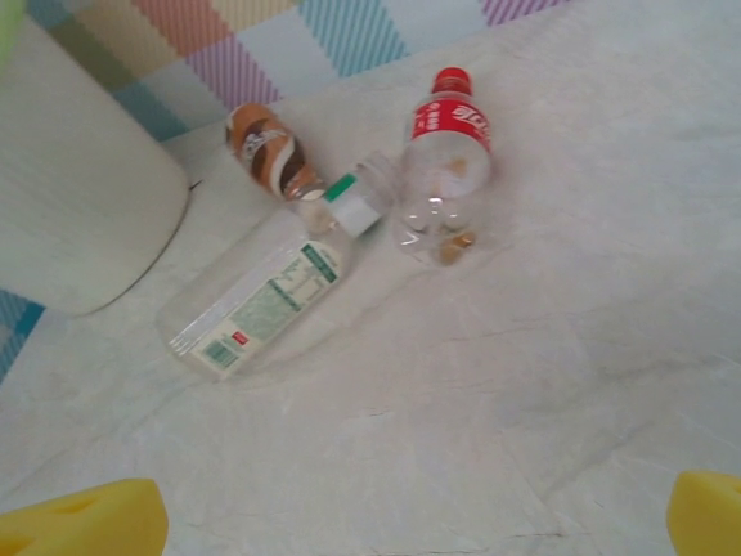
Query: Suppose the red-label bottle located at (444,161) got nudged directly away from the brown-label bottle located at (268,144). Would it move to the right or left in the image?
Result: right
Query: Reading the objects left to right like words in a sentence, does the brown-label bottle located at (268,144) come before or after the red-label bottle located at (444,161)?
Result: before
